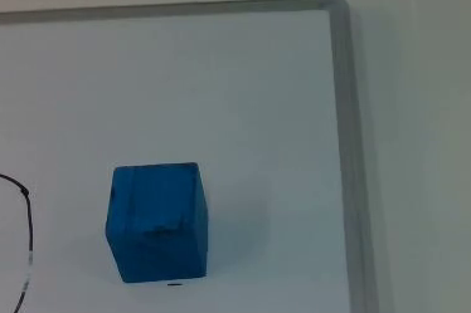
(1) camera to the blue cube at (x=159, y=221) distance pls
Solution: 16.5 in
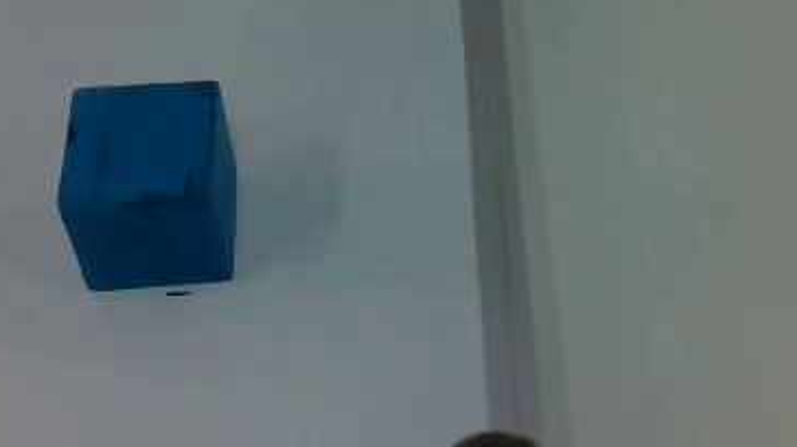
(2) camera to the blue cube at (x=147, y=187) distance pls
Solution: 16.4 in
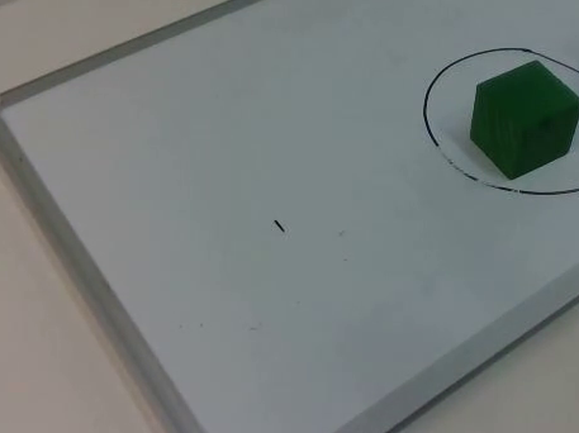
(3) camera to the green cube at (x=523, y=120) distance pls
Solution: 19.1 in
